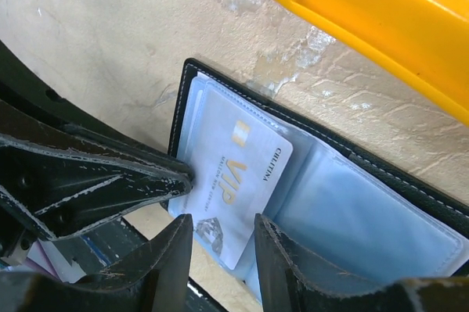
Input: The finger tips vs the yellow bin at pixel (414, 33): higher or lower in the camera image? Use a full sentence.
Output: In the camera image, the finger tips appear lower than the yellow bin at pixel (414, 33).
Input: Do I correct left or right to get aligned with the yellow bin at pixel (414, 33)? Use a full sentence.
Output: For alignment with the yellow bin at pixel (414, 33), the direction of travel is right.
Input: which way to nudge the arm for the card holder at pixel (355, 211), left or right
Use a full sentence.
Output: Relative to the end effector, the card holder at pixel (355, 211) falls on the right.
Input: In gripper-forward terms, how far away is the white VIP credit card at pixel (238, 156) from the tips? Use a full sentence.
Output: The white VIP credit card at pixel (238, 156) lies ahead of the gripper tips, along the gripper axis, by 2.6 centimetres.
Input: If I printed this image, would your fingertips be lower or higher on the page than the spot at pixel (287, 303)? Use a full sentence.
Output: In the image, the fingertips appear higher than the spot at pixel (287, 303).
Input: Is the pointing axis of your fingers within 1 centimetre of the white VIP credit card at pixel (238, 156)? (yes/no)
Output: No.
